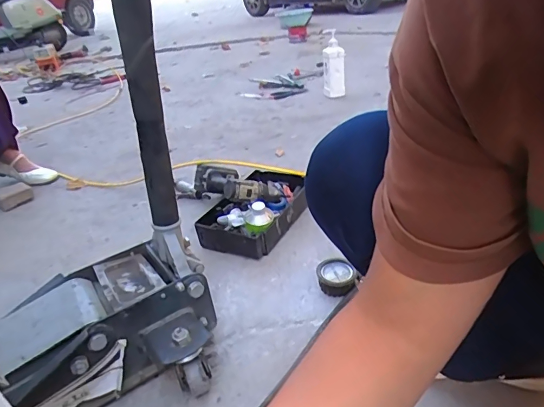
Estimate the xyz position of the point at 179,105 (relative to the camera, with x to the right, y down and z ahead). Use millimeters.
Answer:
(-451, -477, 2030)

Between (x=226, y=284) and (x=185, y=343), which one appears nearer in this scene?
(x=185, y=343)

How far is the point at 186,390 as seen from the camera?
0.64m

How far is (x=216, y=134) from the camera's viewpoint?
5.417ft

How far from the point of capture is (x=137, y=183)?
1.32 meters

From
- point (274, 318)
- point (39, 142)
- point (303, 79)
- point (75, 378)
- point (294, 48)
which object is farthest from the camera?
point (294, 48)

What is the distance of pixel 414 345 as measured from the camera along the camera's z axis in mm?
317

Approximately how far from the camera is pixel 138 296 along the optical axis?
2.178 ft

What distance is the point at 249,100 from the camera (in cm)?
193.0

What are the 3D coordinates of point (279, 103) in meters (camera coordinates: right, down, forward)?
(0.034, -0.433, 1.803)

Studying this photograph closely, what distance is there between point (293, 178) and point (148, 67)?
626 millimetres

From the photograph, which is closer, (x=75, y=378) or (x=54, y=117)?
(x=75, y=378)

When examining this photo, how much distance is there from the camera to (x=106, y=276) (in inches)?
28.64

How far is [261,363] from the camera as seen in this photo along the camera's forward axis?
0.68 m

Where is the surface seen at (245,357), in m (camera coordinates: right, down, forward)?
(-0.044, 0.256, 0.696)

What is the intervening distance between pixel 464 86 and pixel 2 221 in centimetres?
133.1

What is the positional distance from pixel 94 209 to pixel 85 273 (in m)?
0.56

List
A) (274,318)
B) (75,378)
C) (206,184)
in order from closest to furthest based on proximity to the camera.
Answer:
(75,378) < (274,318) < (206,184)

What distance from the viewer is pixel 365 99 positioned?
5.753ft

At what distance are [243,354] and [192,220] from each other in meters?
0.52

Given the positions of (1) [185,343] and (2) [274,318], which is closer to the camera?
(1) [185,343]

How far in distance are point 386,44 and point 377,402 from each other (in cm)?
269.2

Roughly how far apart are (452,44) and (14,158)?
5.144ft
